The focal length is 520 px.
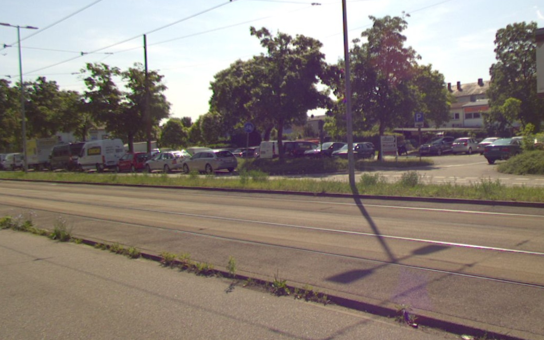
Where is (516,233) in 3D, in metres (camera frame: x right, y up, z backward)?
(3.79, -0.96, -7.68)

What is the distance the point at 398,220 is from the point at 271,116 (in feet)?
76.3

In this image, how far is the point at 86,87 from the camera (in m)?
50.3

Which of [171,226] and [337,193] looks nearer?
[171,226]

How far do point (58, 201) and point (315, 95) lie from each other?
56.9 feet

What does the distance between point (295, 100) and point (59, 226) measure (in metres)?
21.8

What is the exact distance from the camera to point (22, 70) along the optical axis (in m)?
37.7

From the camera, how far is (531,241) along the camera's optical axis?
704cm

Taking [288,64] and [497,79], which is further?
[497,79]

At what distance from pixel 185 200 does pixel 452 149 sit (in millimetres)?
34145

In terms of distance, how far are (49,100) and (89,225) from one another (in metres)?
54.2

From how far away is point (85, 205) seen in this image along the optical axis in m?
16.9

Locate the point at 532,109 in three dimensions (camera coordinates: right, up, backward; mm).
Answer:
(26752, 6022, -50223)

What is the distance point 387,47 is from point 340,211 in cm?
2403

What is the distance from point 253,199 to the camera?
15606mm

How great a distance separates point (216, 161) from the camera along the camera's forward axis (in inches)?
1296

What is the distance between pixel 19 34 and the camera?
3800 centimetres

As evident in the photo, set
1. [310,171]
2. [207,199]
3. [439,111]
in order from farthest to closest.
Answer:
[439,111]
[310,171]
[207,199]

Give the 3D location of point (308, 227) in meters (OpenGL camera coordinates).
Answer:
(0.71, -1.04, -9.75)

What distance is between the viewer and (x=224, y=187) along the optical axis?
18390 mm

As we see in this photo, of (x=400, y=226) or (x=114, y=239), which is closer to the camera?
(x=400, y=226)

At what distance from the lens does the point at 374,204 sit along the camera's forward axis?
12521mm

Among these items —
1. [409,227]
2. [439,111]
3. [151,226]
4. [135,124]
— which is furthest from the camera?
[439,111]
